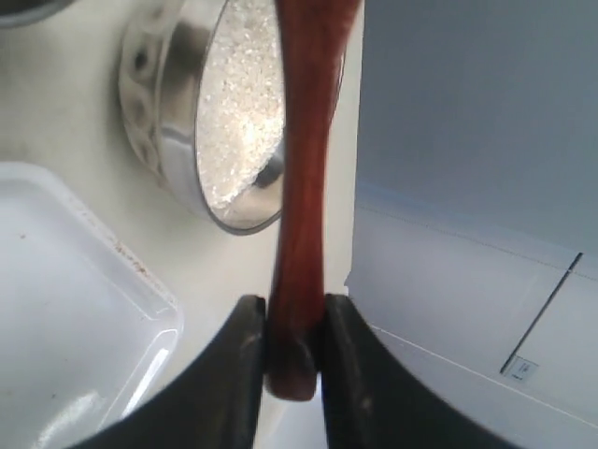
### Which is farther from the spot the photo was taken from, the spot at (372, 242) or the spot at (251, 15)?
That's the spot at (372, 242).

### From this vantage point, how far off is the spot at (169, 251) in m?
That's 0.286 metres.

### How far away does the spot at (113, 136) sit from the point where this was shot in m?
I'd say 0.216 metres.

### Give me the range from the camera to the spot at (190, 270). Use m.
0.315 metres, roughly.

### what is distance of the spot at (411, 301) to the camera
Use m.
It's about 1.313 metres away.

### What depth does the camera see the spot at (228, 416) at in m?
It's about 0.066 metres away.

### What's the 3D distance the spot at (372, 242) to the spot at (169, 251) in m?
approx 0.913 metres

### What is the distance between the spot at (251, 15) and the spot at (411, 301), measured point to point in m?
Roughly 1.202 metres.

